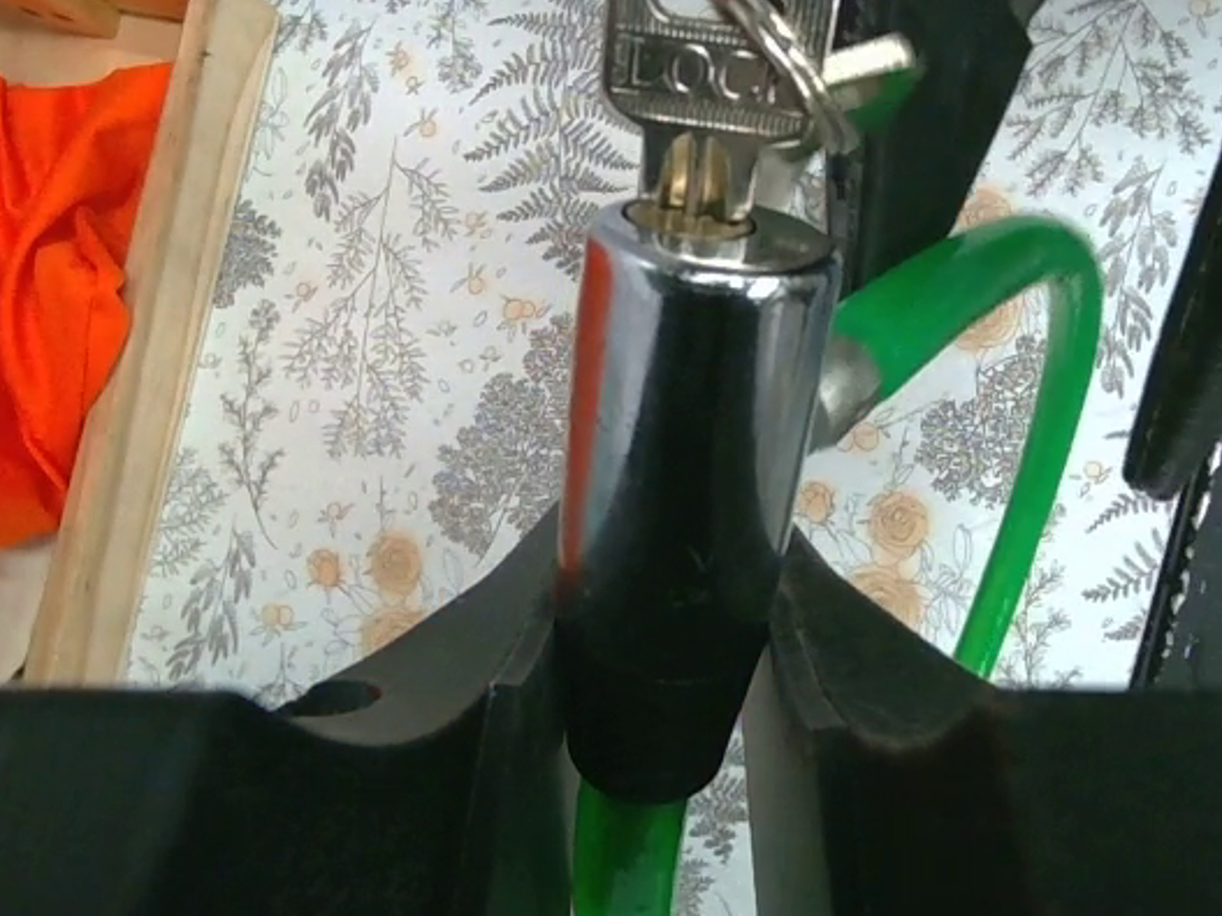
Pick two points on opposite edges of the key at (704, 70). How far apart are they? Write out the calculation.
Actual size ≈ 1.4 cm
Endpoints: (604, 56), (792, 83)
Size in pixels = √((792 − 604)² + (83 − 56)²) = 190 px
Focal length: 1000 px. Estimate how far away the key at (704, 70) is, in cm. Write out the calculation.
Distance from the camera = focal length × actual size ÷ size in pixels = 1000 × 1.4 ÷ 190 = 7.4 cm
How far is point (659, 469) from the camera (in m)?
0.081
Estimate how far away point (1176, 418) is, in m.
0.111
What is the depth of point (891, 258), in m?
0.133
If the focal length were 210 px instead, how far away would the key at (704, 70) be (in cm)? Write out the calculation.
Distance from the camera = focal length × actual size ÷ size in pixels = 210 × 1.4 ÷ 190 = 1.5 cm
